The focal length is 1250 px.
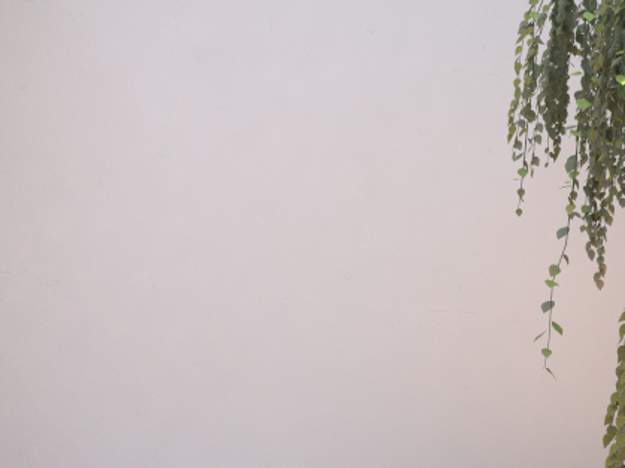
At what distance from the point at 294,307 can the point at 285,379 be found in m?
0.25

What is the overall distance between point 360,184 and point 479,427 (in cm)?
99

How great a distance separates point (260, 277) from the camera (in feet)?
15.1

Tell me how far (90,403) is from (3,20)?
1267 mm

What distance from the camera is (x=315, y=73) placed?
15.2 ft

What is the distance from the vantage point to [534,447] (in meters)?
4.67

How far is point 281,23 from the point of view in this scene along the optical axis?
463 centimetres

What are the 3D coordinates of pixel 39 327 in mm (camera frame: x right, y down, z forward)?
(-864, 321, 4512)

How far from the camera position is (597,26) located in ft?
8.42

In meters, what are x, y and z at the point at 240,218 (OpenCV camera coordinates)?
(-0.24, -0.05, 4.59)

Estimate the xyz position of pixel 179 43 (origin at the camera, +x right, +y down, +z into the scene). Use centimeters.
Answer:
(-43, -63, 459)

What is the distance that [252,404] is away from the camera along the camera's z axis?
180 inches

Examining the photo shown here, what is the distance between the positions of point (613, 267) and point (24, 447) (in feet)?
7.01

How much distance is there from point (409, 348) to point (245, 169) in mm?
847

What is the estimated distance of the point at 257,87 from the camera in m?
4.61

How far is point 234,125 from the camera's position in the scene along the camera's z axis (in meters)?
4.60

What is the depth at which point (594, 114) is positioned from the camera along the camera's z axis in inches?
98.1

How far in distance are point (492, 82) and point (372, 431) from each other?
1345 millimetres
